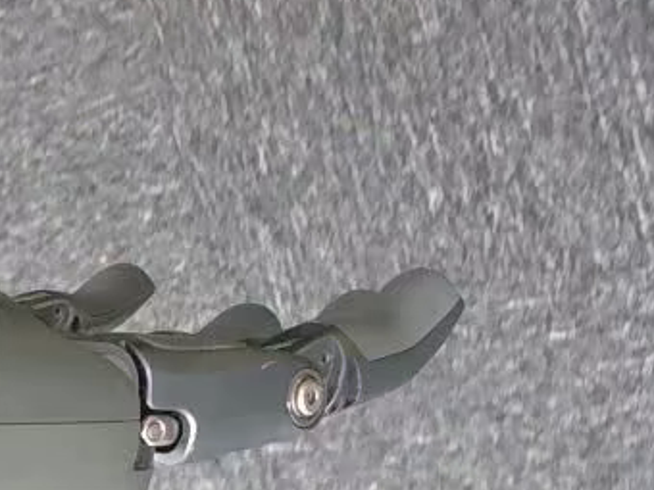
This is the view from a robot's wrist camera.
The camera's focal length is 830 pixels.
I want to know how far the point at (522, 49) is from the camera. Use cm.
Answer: 61.7 cm
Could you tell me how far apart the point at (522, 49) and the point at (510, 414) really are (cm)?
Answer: 29.2 cm
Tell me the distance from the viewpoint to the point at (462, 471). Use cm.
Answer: 73.5 cm
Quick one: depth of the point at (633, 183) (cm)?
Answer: 61.1 cm
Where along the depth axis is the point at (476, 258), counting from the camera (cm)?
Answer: 67.6 cm
